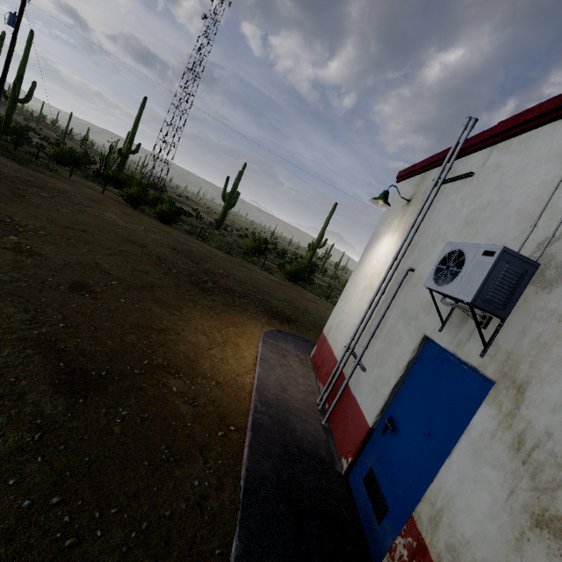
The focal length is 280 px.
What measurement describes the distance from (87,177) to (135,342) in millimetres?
25558

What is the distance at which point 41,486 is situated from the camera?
2.20 metres

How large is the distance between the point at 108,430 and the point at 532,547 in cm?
353

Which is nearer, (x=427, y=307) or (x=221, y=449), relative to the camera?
(x=221, y=449)

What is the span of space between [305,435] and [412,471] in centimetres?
172

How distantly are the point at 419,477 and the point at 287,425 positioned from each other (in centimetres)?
199

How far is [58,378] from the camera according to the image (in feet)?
10.6

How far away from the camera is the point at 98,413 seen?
306cm

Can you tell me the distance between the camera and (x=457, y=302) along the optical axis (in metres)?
3.12

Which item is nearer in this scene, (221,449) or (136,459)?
(136,459)

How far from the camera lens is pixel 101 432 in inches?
113

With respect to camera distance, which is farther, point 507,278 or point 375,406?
point 375,406

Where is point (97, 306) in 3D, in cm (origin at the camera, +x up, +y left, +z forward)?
(-45, 331, 505)

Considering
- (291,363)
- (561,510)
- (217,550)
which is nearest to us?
(561,510)

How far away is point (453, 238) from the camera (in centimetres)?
371

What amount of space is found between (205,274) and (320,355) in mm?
5732

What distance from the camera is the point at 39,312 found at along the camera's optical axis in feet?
13.7

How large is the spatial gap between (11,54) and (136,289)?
22.0 meters

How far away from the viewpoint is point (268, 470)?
330 centimetres

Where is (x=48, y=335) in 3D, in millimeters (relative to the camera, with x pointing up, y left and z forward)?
(-728, 3130, 3787)

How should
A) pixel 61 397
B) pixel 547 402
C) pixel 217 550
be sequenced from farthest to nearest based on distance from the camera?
pixel 61 397 → pixel 217 550 → pixel 547 402

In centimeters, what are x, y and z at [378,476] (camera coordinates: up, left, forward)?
(-226, -112, 325)

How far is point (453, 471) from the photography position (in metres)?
2.35
